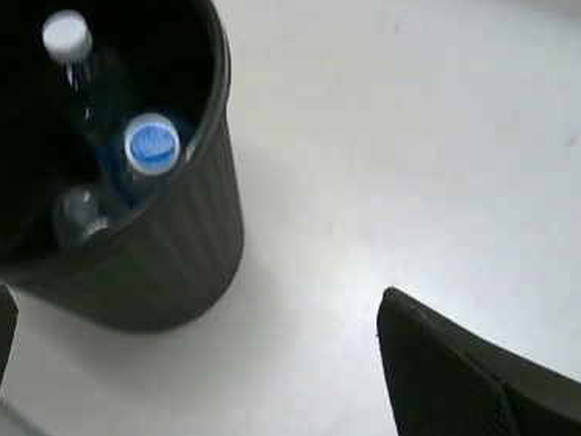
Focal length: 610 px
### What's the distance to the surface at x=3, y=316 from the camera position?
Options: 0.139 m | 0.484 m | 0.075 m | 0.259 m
0.139 m

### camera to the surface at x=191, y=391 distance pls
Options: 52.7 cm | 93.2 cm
52.7 cm

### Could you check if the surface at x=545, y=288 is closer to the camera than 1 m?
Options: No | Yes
Yes

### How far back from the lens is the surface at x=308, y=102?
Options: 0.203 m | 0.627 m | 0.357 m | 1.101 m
0.627 m

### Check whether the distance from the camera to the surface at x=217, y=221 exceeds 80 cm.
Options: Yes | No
No

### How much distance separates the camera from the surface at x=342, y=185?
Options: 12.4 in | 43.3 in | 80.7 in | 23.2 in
23.2 in

